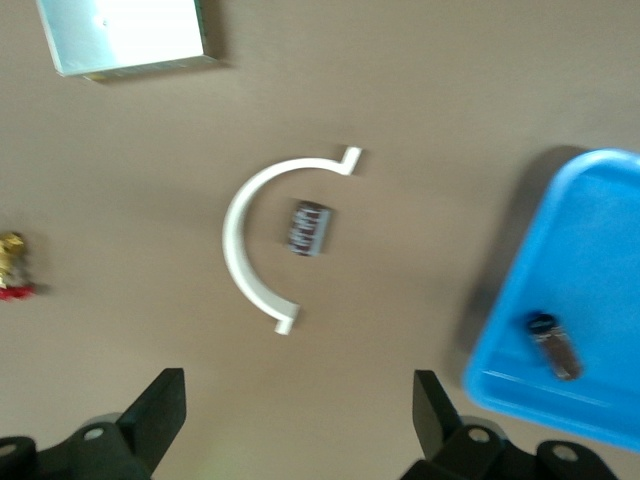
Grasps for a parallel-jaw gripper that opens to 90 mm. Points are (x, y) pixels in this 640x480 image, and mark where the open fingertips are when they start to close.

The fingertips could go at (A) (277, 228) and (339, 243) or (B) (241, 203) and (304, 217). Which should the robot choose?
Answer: A

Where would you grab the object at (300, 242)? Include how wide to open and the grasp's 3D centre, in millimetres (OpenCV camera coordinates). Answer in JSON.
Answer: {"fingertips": [[286, 218], [334, 232]], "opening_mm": 48, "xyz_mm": [-12, -18, 373]}

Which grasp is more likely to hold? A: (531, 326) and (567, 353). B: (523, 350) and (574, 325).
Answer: B

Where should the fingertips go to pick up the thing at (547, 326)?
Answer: [[526, 350], [573, 329]]

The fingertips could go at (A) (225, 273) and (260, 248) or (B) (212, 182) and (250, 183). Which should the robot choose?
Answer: A

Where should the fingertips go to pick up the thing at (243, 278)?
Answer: [[225, 206], [255, 218]]

